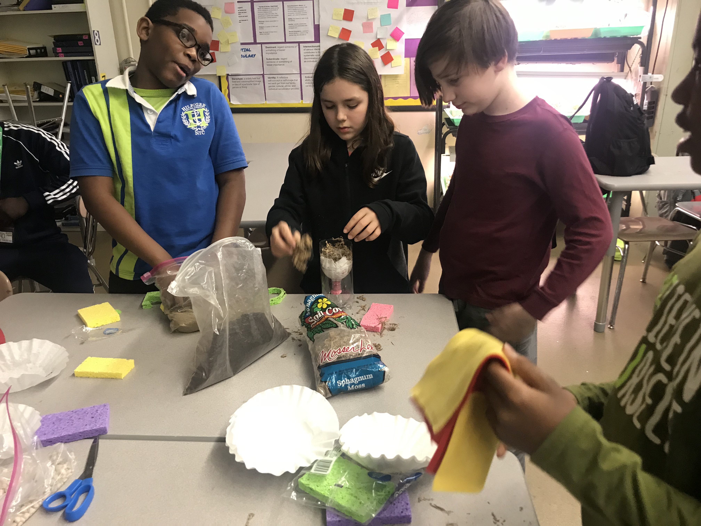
Query: Give your best guess for how wide the hand holding yellow cloth at <460, 410> is. Measure in cm.
Result: 8.3
Query: The clear plastic bag of soil at <227, 310> width in cm?
Result: 27.2
Query: How broad is the cut plastic bottle terrarium in cm?
Result: 6.9
Query: Compared to 30 cm, is the black backpack wider? Return a boolean.
Result: false
Query: What's larger, the purple sponge at <73, 424> or the cut plastic bottle terrarium?
Result: cut plastic bottle terrarium
Query: Could you tell me how far apart the cut plastic bottle terrarium at <336, 271> and the black backpack at <616, 132> really are in cm?
Result: 167.0
Query: Quick check: width of the white coffee filter at <282, 430> in cm?
Result: 18.7
